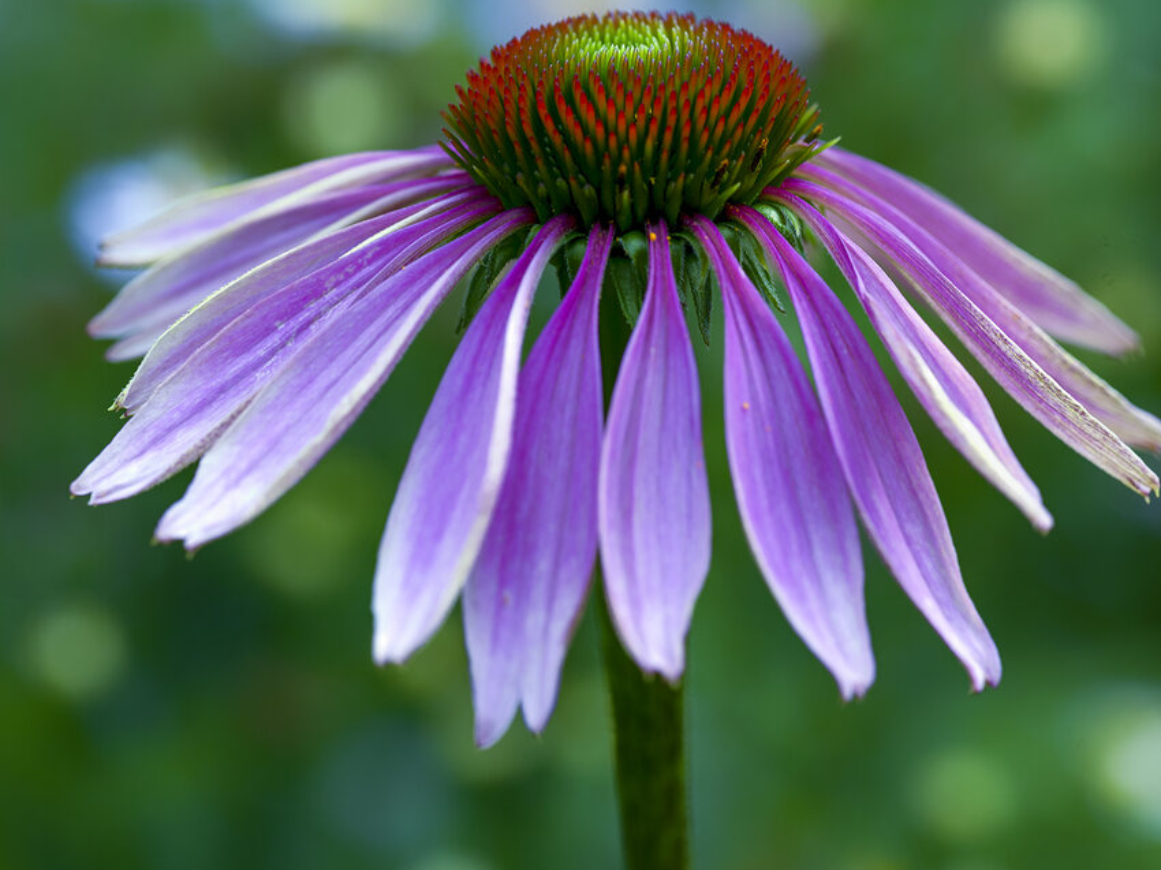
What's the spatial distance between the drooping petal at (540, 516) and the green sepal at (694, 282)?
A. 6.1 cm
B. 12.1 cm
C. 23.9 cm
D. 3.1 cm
D. 3.1 cm
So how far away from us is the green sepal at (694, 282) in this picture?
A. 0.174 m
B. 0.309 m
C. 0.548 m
A. 0.174 m
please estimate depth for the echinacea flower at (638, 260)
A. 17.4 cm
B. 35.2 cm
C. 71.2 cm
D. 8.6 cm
A. 17.4 cm
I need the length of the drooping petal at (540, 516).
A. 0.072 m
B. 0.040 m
B. 0.040 m
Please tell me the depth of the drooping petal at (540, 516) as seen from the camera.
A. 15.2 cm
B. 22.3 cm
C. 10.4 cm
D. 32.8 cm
A. 15.2 cm
